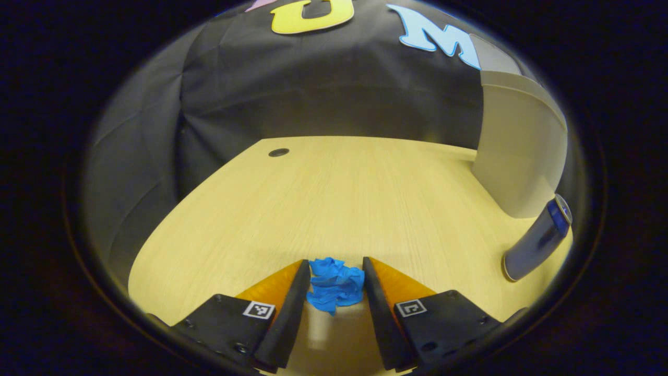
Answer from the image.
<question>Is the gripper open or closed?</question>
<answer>The gripper is partly open, with a crumpled blue item between its jaws.</answer>
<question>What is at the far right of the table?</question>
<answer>It's a dark blue drinks can.</answer>
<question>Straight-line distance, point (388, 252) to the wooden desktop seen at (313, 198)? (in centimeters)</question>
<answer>approx 15 cm</answer>
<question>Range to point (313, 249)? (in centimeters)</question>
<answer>It's roughly 19 cm from the lens.</answer>
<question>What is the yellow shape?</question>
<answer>It's a cut-out letter, partly out of view.</answer>
